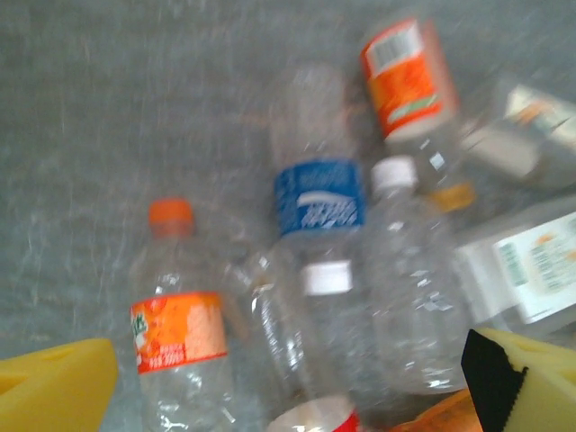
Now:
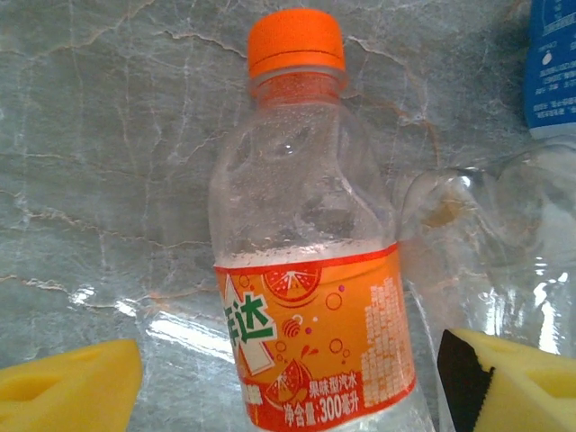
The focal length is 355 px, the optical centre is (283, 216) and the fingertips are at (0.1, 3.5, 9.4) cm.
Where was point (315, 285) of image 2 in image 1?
[164, 306]
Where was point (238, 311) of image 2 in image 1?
[134, 322]
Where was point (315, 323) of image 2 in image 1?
[163, 322]
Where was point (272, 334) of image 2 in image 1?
[146, 329]
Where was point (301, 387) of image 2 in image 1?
[156, 349]
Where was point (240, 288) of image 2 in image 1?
[135, 311]
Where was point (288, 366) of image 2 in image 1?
[151, 341]
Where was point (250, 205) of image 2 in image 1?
[144, 276]
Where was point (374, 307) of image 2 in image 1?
[192, 315]
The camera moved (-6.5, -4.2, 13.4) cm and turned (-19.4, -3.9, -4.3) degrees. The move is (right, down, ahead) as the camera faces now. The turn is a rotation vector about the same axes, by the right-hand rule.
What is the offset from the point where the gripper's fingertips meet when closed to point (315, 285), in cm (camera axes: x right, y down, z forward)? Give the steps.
In image 1: (164, 306)
Lens distortion: small
Without the rotation = (164, 306) rotated by (19.4, 3.9, 4.3) degrees = (191, 175)
Shift in x = 191 - 315 = -124 px
Pixels from centre = 191 - 283 = -92 px
Depth = (focal length * move right - pixels from centre * move ahead) / shift = (355 * (-6.5) - (-92) * 13.4) / (-124) = (-2307.5 - (-1232.8)) / (-124) = -1074.7 / (-124) = 8.7 cm
Right of the camera = (x - centre x) * depth / focal length = (315 - 283) * 8.7 / 355 = 0.8 cm
Down from the camera = (y - centre y) * depth / focal length = (285 - 216) * 8.7 / 355 = 1.7 cm
From the fingertips = (right, down, depth) - fingertips = (0.8, 1.7, 8.7) - (0.1, 3.5, 9.4) = (0.7, -1.8, -0.7) cm
Between the fingers? no
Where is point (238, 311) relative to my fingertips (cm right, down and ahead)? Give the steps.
In image 1: (134, 322)
Lens distortion: small
Without the rotation = (134, 322) rotated by (19.4, 3.9, 4.3) degrees = (164, 188)
Shift in y = 188 - 311 = -123 px
Pixels from centre = 188 - 216 = -28 px
Depth = (focal length * move down - pixels from centre * move ahead) / shift = (355 * (-4.2) - (-28) * 13.4) / (-123) = (-1491 - (-375.2)) / (-123) = -1115.8 / (-123) = 9.1 cm
Right of the camera = (x - centre x) * depth / focal length = (238 - 283) * 9.1 / 355 = -1.2 cm
Down from the camera = (y - centre y) * depth / focal length = (311 - 216) * 9.1 / 355 = 2.4 cm
From the fingertips = (right, down, depth) - fingertips = (-1.2, 2.4, 9.1) - (0.1, 3.5, 9.4) = (-1.3, -1.1, -0.3) cm
Between the fingers? maybe
